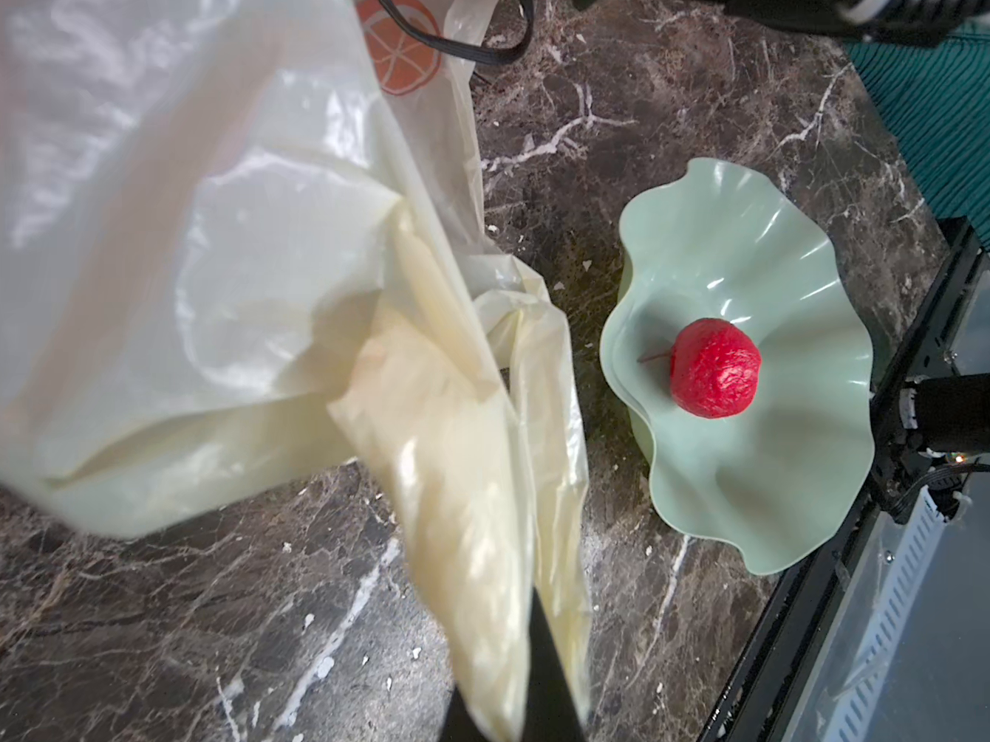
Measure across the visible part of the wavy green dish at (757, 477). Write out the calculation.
Actual size ~ 21.3 cm
Opposite edges: (672, 183), (810, 551)
Apparent size = sqrt((810 - 672)**2 + (551 - 183)**2) = 393 px
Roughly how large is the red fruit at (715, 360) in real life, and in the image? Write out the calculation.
Actual size ~ 5.5 cm
Opposite edges: (706, 417), (722, 320)
Apparent size = sqrt((722 - 706)**2 + (417 - 320)**2) = 98 px
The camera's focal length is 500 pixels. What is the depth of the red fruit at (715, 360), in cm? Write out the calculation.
Depth = focal length * actual size / apparent size = 500 * 5.5 / 98 = 28.1 cm
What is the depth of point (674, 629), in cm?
30.7
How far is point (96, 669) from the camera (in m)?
0.185
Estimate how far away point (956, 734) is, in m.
0.412
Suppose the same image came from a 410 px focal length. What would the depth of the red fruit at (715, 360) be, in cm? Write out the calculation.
Depth = focal length * actual size / apparent size = 410 * 5.5 / 98 = 23.0 cm
